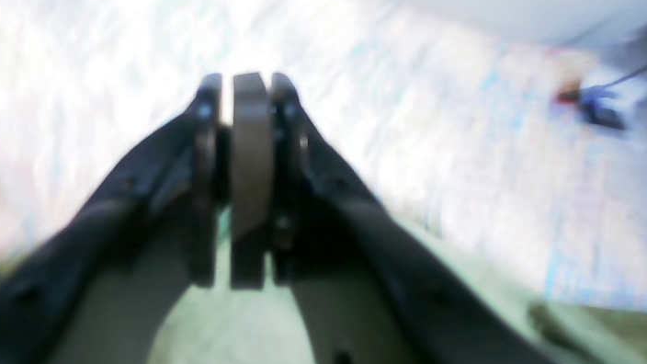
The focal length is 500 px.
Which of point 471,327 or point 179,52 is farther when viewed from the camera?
point 179,52

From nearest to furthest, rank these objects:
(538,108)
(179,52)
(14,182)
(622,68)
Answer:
(14,182) < (179,52) < (538,108) < (622,68)

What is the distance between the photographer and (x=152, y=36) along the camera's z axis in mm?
414

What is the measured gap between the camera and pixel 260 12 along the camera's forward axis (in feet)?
1.654

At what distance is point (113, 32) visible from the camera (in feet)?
1.280

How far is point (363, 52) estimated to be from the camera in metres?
0.591

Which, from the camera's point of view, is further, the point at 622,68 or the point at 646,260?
the point at 622,68

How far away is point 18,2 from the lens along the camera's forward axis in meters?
0.347

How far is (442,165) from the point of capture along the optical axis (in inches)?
23.90

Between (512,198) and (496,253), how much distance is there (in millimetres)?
91

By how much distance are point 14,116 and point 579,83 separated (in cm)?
85.8

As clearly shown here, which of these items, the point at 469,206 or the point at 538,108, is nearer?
the point at 469,206

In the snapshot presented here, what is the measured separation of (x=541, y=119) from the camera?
0.778 meters

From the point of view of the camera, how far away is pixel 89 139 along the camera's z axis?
1.146 feet

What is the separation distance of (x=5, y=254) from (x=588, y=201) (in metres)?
0.739

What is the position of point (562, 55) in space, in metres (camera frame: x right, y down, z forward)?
(0.396, -0.216, 0.896)

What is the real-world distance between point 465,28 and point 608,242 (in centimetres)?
35.4

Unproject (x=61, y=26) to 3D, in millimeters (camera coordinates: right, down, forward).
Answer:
(-209, -124, 363)

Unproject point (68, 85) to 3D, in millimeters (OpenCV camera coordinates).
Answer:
(-194, -73, 351)

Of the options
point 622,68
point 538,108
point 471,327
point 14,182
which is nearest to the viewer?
point 471,327

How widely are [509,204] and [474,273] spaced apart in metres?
0.127

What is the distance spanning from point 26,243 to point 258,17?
1.032 ft

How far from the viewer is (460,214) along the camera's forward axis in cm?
59.5
